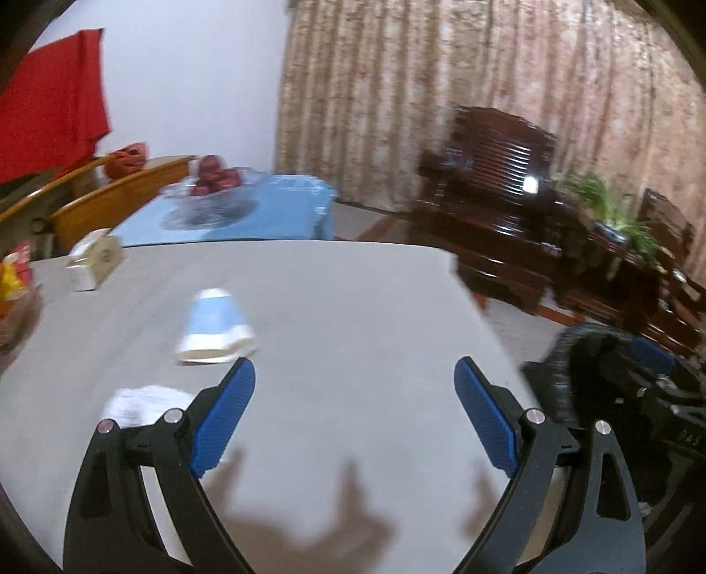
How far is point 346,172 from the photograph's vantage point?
2149 millimetres

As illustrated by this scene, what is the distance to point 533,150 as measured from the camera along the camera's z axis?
1312 millimetres

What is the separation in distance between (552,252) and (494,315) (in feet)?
1.409

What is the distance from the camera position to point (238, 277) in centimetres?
38.9

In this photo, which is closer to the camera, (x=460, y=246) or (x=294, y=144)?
(x=460, y=246)

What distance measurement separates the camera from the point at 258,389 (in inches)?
9.55

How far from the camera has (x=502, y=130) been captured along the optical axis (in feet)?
4.490

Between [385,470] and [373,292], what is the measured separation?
0.248 metres

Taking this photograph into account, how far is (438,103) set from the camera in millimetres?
1560

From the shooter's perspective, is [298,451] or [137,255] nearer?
[298,451]

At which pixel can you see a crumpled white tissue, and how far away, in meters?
[141,404], 0.174 meters

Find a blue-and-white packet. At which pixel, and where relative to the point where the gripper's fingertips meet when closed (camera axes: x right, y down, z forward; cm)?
(216, 329), offset (-14.8, 0.7, 13.2)

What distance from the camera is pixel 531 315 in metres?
1.199

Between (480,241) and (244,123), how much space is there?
6.354ft

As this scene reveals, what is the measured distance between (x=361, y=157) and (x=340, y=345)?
81.99 inches

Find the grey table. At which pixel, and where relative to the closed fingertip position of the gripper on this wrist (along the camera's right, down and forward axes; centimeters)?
(353, 309), offset (-0.2, -0.9, 22.6)

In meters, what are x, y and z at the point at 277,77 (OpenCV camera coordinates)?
(-0.695, -1.911, 1.813)

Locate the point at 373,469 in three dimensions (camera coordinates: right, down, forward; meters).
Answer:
(0.016, 0.148, 0.189)

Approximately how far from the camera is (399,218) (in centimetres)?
208.8

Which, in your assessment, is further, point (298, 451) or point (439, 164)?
point (439, 164)
